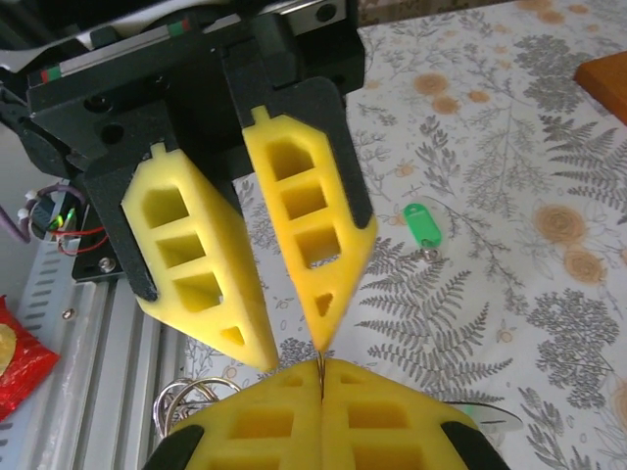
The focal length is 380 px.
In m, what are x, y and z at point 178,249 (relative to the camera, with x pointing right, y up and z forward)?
(-0.037, -0.004, 0.102)

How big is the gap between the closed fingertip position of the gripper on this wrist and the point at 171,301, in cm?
4.3

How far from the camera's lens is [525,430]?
24.3 cm

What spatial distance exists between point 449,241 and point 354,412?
0.278 m

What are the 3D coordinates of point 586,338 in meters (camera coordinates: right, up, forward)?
(0.192, -0.074, 0.269)

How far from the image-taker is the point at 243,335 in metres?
0.099

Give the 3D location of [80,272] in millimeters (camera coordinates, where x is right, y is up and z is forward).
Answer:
(-210, -34, 339)

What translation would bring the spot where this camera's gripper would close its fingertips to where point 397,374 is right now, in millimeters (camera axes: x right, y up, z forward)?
(56, -64, 178)

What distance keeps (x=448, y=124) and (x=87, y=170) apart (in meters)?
0.375

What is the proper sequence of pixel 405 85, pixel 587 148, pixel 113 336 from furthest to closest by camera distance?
1. pixel 405 85
2. pixel 587 148
3. pixel 113 336

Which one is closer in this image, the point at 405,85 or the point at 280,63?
the point at 280,63

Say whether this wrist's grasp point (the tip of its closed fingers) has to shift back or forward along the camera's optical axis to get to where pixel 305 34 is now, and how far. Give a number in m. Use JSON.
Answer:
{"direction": "forward", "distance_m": 0.031}

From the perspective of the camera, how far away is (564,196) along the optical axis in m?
0.336

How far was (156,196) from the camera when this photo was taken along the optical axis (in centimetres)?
9.9

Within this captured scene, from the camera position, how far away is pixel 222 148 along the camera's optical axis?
0.136 m

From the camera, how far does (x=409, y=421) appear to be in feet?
0.217

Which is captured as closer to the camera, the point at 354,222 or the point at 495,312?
the point at 354,222

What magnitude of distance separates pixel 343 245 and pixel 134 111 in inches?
2.60

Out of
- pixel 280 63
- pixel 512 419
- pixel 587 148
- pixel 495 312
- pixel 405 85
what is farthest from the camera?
pixel 405 85

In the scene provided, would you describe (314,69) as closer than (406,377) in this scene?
Yes

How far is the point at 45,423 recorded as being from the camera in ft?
0.913

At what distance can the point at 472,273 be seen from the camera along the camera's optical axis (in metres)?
0.306

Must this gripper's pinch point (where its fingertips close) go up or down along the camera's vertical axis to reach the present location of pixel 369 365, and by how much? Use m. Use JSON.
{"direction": "down", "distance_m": 0.059}

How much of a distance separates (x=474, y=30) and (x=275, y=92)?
0.503 metres

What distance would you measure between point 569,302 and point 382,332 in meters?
0.142

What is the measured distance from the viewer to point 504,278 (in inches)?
11.84

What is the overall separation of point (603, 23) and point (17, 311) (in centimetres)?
71.2
